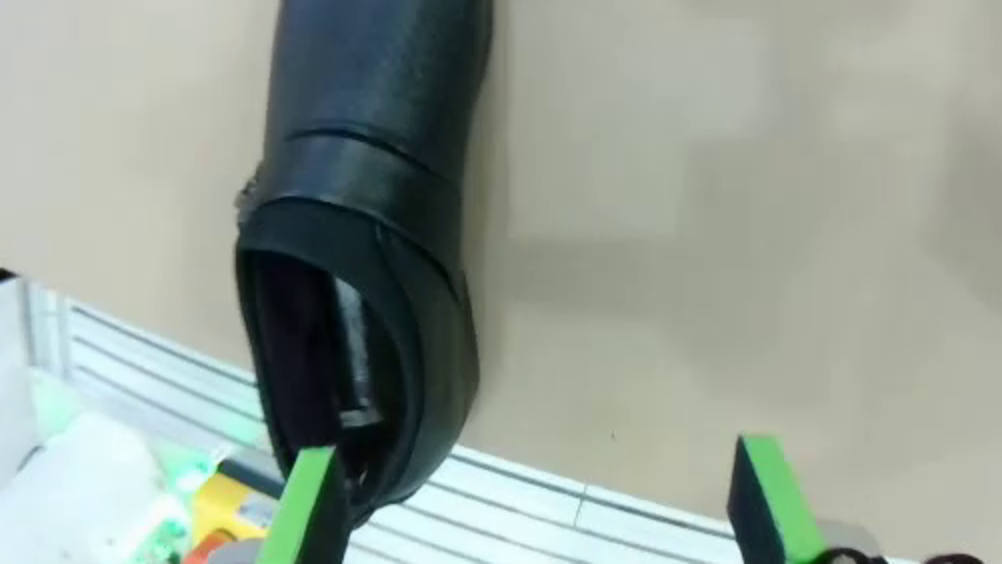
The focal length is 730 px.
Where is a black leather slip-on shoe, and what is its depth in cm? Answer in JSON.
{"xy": [349, 249], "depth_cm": 20.7}
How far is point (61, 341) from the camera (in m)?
0.576
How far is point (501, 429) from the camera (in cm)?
32.4
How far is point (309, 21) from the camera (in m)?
0.238
